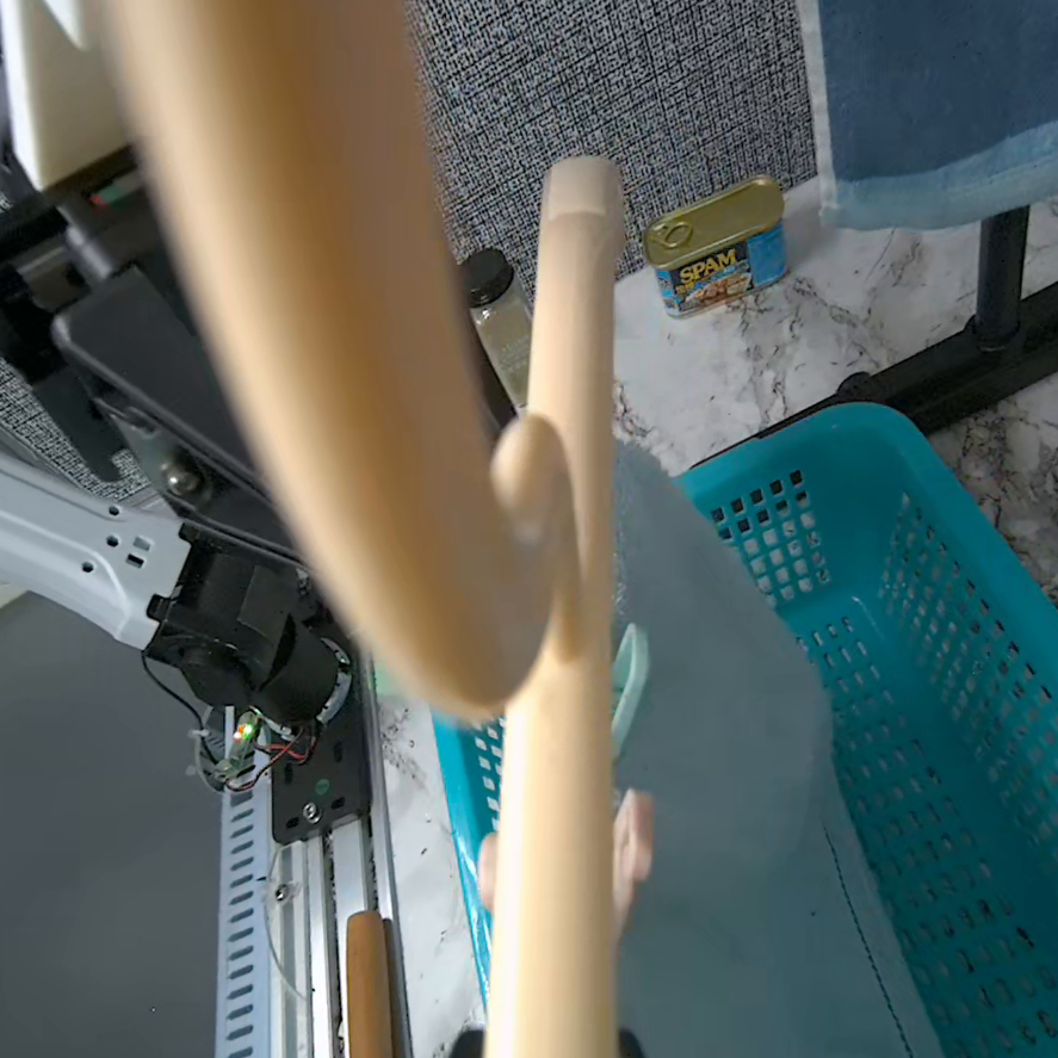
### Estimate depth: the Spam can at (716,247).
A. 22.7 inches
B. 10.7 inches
A

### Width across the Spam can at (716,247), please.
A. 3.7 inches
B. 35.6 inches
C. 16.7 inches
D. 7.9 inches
A

